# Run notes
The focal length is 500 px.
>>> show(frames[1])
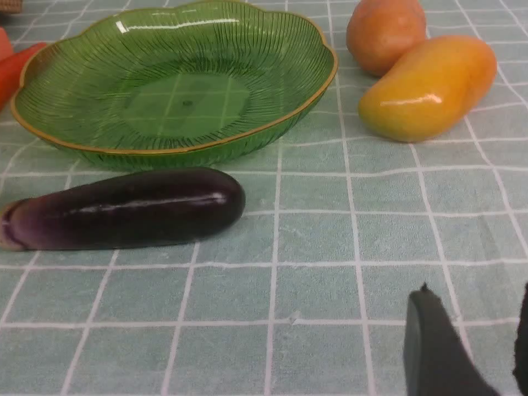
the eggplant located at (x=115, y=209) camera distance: 11.2 in
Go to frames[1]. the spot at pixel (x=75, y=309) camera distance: 10.7 in
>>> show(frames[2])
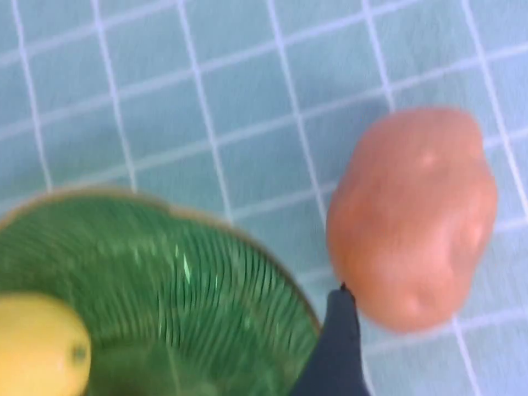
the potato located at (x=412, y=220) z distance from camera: 7.5 in
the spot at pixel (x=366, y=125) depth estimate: 10.1 in
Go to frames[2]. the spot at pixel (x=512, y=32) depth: 9.7 in
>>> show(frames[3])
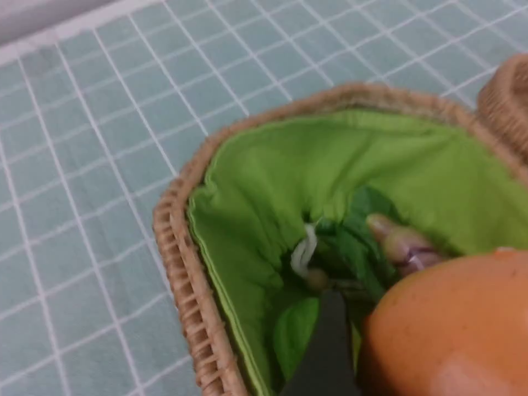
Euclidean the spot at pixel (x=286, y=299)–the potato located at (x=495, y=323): 7.9 in
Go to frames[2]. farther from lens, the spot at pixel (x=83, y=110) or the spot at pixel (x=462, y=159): the spot at pixel (x=83, y=110)
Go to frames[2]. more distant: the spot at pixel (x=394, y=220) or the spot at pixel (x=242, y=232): the spot at pixel (x=242, y=232)
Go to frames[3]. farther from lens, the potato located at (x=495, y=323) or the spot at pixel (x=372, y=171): the spot at pixel (x=372, y=171)
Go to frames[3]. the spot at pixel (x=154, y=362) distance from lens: 12.4 in
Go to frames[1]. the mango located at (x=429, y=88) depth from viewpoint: 13.4 in
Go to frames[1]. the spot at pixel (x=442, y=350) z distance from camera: 3.4 in
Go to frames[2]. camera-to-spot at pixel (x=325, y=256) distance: 10.0 in
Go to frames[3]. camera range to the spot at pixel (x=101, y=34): 21.3 in
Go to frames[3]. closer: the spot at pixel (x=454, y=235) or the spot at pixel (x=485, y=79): the spot at pixel (x=454, y=235)
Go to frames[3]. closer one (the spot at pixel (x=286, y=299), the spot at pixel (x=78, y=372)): the spot at pixel (x=286, y=299)
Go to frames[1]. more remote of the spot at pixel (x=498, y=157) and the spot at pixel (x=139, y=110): the spot at pixel (x=139, y=110)
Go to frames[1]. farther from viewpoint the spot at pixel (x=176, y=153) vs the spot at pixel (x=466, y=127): the spot at pixel (x=466, y=127)
